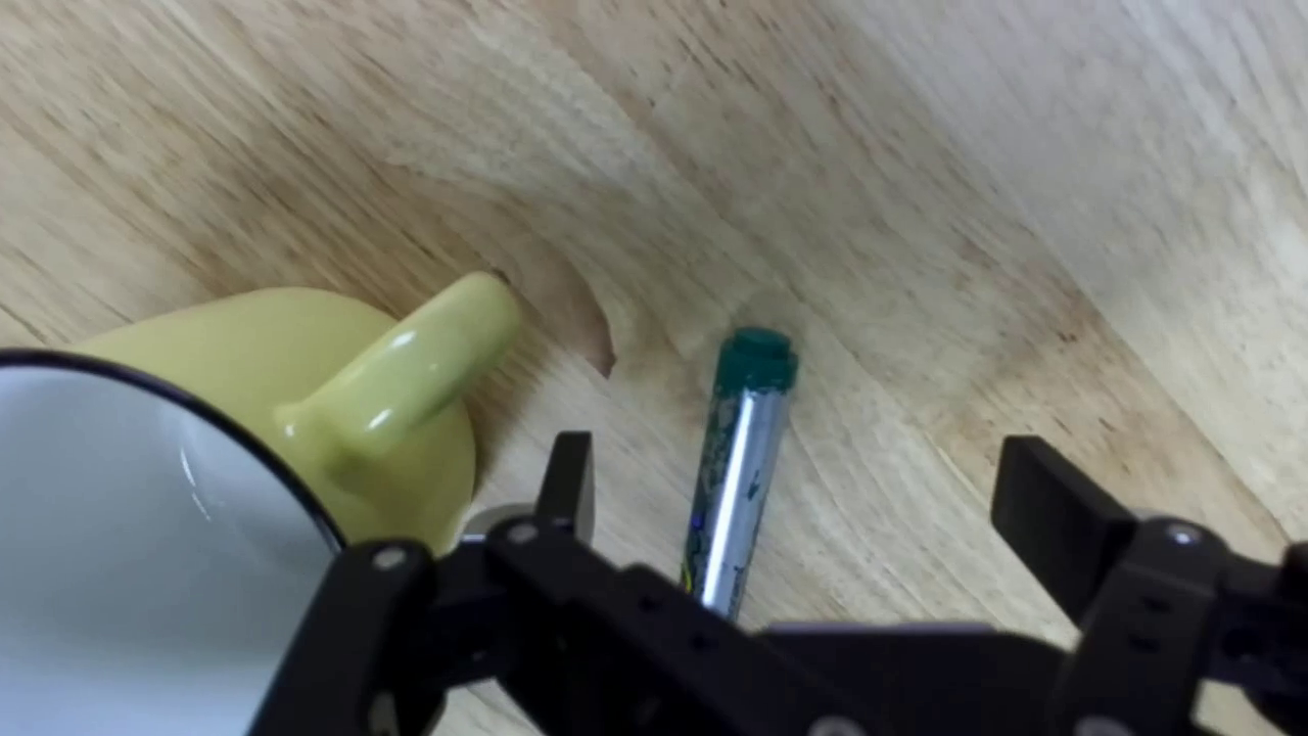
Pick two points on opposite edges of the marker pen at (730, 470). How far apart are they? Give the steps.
True size: about 1.8 cm
Edges: (700, 464), (770, 479)
Size in the image = sqrt((770 - 700)^2 + (479 - 464)^2) = 72 px
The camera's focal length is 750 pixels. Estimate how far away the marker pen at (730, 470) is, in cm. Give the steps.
Depth = focal length * true size / size in the image = 750 * 1.8 / 72 = 18.8 cm
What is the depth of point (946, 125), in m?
0.177
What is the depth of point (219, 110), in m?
0.183
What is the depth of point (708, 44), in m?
0.174
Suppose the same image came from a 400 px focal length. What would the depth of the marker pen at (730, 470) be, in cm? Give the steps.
Depth = focal length * true size / size in the image = 400 * 1.8 / 72 = 10.0 cm
